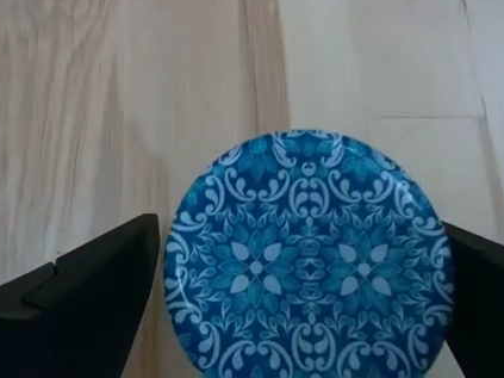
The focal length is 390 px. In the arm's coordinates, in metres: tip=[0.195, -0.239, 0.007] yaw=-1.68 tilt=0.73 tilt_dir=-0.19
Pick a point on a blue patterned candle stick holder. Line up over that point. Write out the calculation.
Blue patterned candle stick holder: at (310, 252)
Spot straight below the gripper: (285, 234)
Offset right in the image ≈ 0.002 m
Offset up in the image ≈ -0.008 m
Image right, in the arm's axes = (cos(yaw), sin(yaw)) = (cos(-1.68), sin(-1.68)) = (-0.109, -0.994)
Image up, in the arm's axes = (-sin(yaw), cos(yaw)) = (0.994, -0.109)
Move = offset right * image right + offset up * image up = 0.002 * (-0.109, -0.994) + (-0.008) * (0.994, -0.109) = (-0.008, -0.001) m
New position = tip + move = (0.195, -0.239) + (-0.008, -0.001) = (0.187, -0.240) m
Distance to move = sqrt((-0.008)^2 + (-0.001)^2) = 0.008 m
Lined up already (within 0.02 m)? 0.008 < 0.02, so yes
